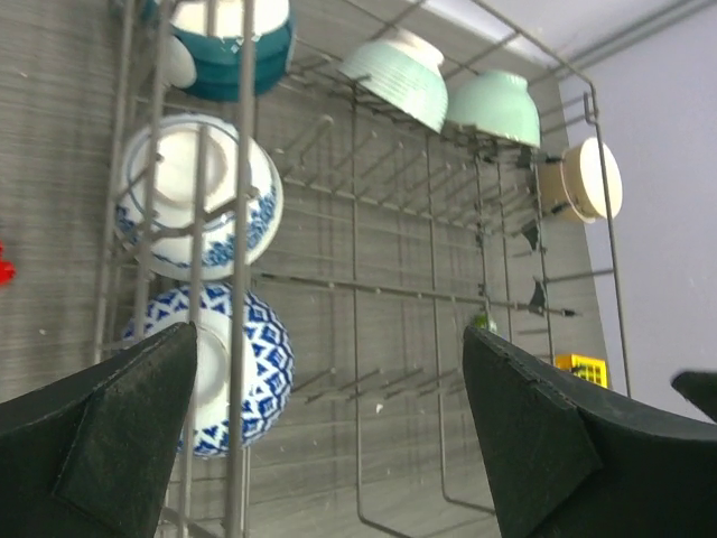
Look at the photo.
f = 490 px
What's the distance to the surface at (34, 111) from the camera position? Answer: That's 13.2 inches.
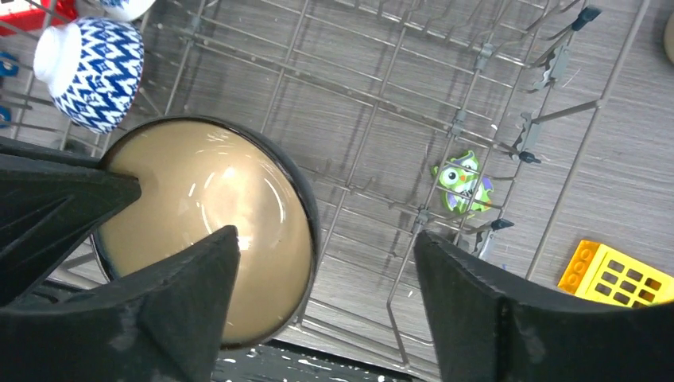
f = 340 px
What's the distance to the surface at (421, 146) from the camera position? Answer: That's 15.9 inches.
